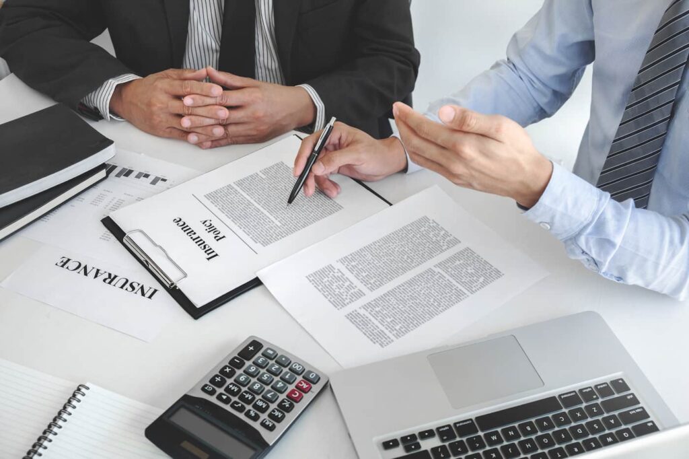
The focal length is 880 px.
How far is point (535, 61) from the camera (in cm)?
134.0
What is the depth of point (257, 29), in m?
1.499
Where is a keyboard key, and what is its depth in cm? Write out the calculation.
Pixel: (518, 413)
Edge pixels: (477, 424), (560, 402)
Apparent size = √((560 - 477)² + (424 - 402)²) = 86 px
Physical size ≈ 8.7 cm
Distance from the camera = focal length × physical size / apparent size = 880 × 8.7 / 86 = 89.0 cm
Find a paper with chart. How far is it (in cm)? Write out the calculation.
Pixel: (399, 280)
Edge pixels: (283, 305), (525, 255)
Apparent size = √((525 - 283)² + (305 - 255)²) = 247 px
Physical size ≈ 29.4 cm
Distance from the camera = focal length × physical size / apparent size = 880 × 29.4 / 247 = 104.7 cm
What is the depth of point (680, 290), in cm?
103.0
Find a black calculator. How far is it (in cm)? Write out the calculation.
Pixel: (239, 405)
Edge pixels: (158, 447), (313, 367)
Apparent size = √((313 - 158)² + (447 - 367)²) = 174 px
Physical size ≈ 17.9 cm
Distance from the camera = focal length × physical size / apparent size = 880 × 17.9 / 174 = 90.5 cm
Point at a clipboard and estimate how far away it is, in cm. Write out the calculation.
Pixel: (175, 270)
Edge pixels: (115, 237), (390, 204)
Apparent size = √((390 - 115)² + (237 - 204)²) = 277 px
Physical size ≈ 32.8 cm
Distance from the camera = focal length × physical size / apparent size = 880 × 32.8 / 277 = 104.2 cm
